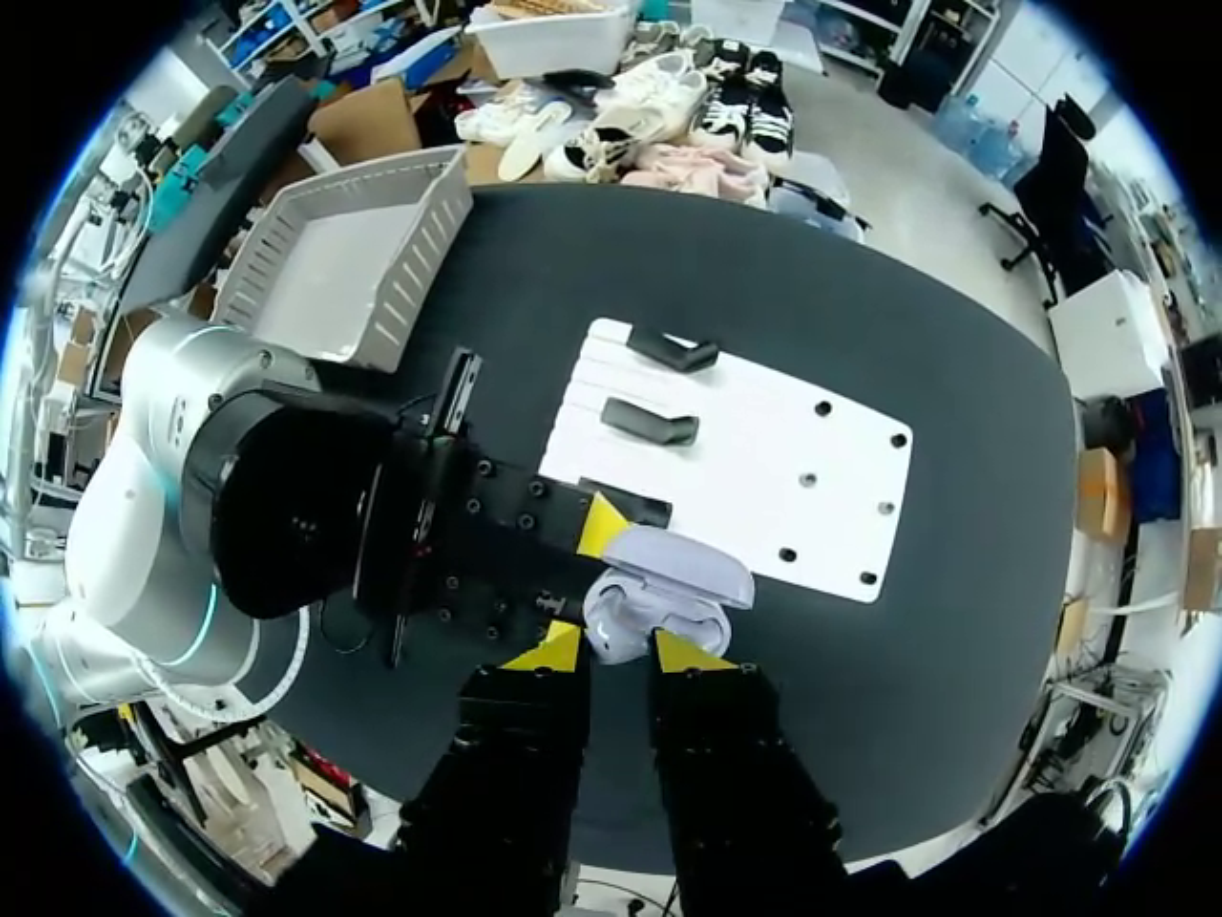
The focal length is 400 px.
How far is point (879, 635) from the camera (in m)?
0.284
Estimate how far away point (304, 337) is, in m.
0.349
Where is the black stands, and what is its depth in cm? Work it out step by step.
Pixel: (650, 419)
Edges: (603, 412), (695, 435)
Span in the image = √((695 − 603)² + (435 − 412)²) = 95 px
Physical span ≈ 6.6 cm
Depth = focal length × physical span / span in the image = 400 × 6.6 / 95 = 27.8 cm
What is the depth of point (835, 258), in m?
0.317
